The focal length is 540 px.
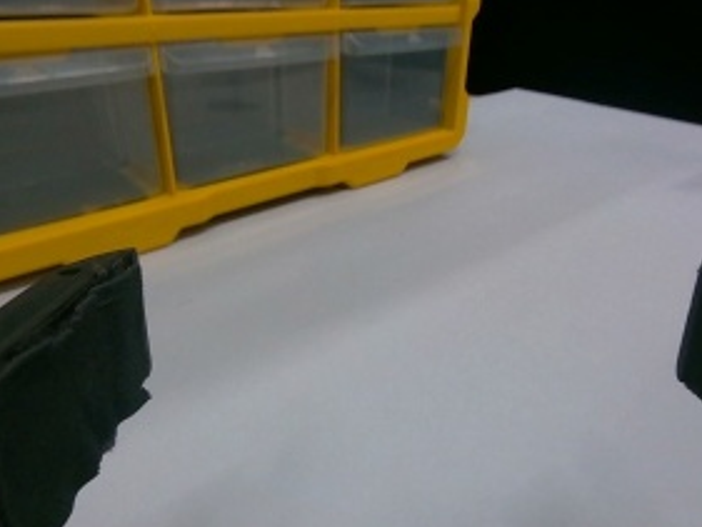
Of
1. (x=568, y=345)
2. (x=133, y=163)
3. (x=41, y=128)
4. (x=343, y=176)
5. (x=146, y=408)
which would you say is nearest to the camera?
(x=146, y=408)

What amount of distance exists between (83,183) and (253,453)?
0.18m

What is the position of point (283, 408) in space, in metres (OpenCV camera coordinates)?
(-0.025, 0.054, 0.203)

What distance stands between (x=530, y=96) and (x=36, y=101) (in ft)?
1.98

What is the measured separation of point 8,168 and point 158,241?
0.08 metres

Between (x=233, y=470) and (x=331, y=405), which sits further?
(x=331, y=405)

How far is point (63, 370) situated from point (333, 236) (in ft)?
0.85

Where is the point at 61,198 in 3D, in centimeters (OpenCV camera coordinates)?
(-14.8, -3.3, 27.9)

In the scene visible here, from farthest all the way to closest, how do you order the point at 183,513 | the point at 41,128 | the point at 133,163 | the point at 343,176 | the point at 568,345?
the point at 343,176
the point at 133,163
the point at 41,128
the point at 568,345
the point at 183,513

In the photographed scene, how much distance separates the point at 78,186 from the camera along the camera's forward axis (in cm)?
28.3

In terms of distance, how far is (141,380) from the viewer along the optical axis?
9.1 centimetres

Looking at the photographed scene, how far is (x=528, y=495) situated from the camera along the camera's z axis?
17.1 centimetres

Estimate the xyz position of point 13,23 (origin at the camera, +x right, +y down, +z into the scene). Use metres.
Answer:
(-0.144, -0.103, 0.231)

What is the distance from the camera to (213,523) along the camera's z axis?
0.16m

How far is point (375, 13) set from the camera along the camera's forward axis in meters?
0.36

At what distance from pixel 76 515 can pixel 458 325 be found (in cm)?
16.4

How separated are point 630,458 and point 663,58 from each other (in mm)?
590

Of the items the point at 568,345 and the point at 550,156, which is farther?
the point at 550,156

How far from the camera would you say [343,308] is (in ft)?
0.85

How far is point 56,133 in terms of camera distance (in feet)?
0.87

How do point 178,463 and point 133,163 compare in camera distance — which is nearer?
point 178,463

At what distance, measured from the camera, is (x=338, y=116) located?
0.38 metres

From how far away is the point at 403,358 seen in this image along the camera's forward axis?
0.751 feet
